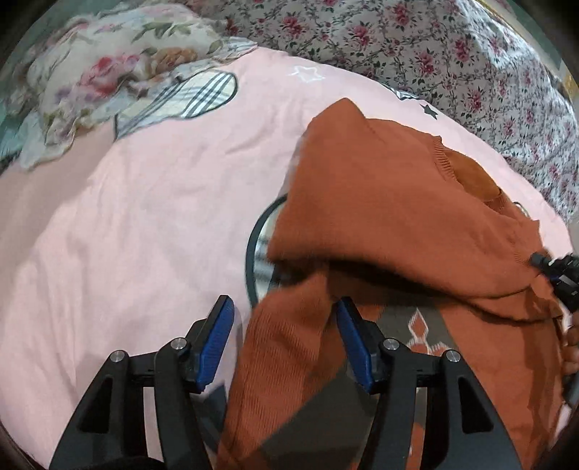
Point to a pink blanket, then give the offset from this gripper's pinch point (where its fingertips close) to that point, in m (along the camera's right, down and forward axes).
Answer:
(145,217), offset (-0.100, -0.053, 0.007)

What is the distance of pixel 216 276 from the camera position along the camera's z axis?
127 millimetres

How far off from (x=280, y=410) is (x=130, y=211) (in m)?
0.16

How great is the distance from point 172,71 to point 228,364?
414 mm

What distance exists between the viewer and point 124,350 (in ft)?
0.29

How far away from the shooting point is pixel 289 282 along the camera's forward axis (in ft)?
0.44

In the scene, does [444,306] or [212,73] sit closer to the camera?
[444,306]

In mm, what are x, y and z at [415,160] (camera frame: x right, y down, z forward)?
(153, -97, 215)

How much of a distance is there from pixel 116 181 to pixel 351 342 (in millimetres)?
212

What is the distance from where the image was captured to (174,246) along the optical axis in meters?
0.13

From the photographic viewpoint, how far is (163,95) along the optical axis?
0.24 metres

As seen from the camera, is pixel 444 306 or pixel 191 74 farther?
pixel 191 74

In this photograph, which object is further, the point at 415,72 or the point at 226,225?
the point at 415,72

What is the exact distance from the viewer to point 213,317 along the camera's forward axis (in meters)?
0.09

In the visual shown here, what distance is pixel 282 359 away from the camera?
9.7 cm

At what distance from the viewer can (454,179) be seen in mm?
225

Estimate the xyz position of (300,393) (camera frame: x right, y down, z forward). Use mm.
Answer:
(8, 73, 91)

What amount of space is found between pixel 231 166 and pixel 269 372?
0.517ft
